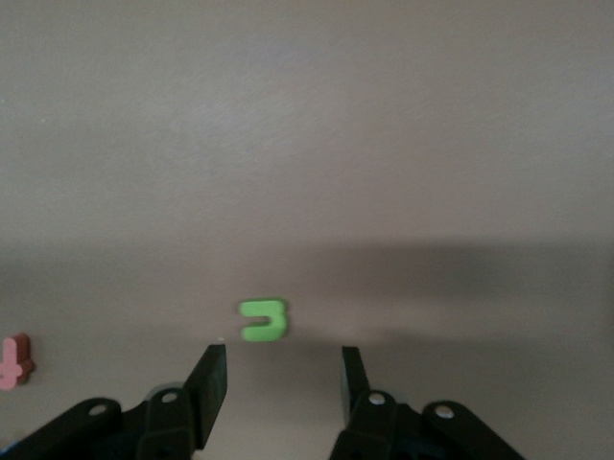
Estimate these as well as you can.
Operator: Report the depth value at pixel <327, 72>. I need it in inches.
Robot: 7.7 inches.
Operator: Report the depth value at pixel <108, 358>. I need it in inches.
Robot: 8.8 inches.
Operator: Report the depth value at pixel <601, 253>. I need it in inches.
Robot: 7.6 inches.
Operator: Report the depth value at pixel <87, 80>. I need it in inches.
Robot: 8.2 inches.
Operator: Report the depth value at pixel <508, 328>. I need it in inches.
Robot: 7.9 inches.
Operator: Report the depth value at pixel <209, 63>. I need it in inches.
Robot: 7.9 inches.
